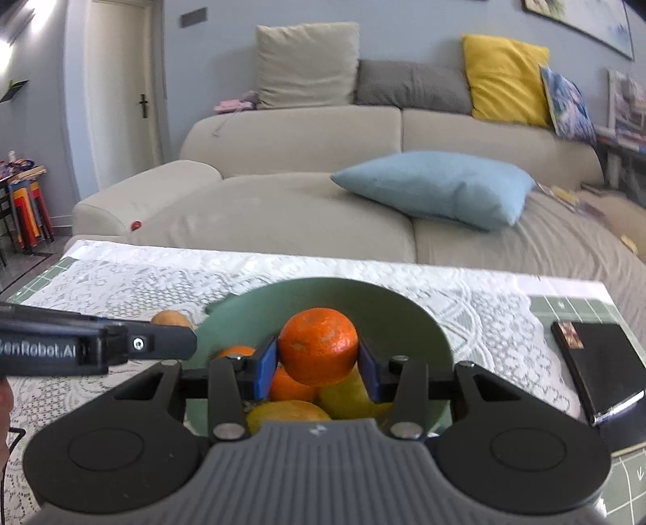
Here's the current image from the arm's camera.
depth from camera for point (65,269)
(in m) approx. 0.517 metres
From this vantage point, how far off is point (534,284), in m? approx. 0.407 metres
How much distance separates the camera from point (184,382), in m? approx. 0.085 metres
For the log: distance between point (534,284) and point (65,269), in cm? approx. 94.4 centimetres
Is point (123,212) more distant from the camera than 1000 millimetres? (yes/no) no
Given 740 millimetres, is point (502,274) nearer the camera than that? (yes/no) yes
